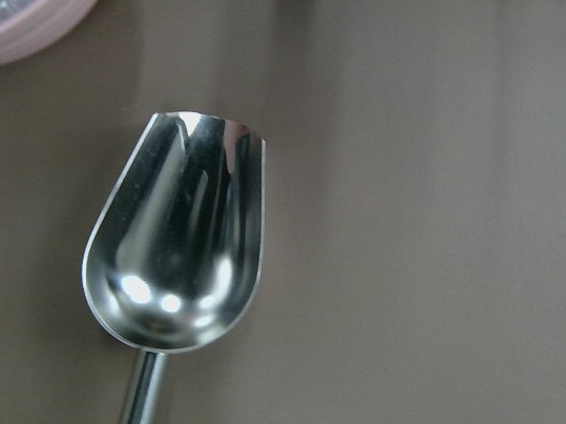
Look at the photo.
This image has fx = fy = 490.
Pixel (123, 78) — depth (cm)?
About 31.7 centimetres.

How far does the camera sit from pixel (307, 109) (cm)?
About 32.1 centimetres.

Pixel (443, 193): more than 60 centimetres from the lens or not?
No.

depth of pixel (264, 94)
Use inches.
About 12.6 inches.

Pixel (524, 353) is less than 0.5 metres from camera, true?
Yes.

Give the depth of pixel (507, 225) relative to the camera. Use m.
About 0.323 metres.

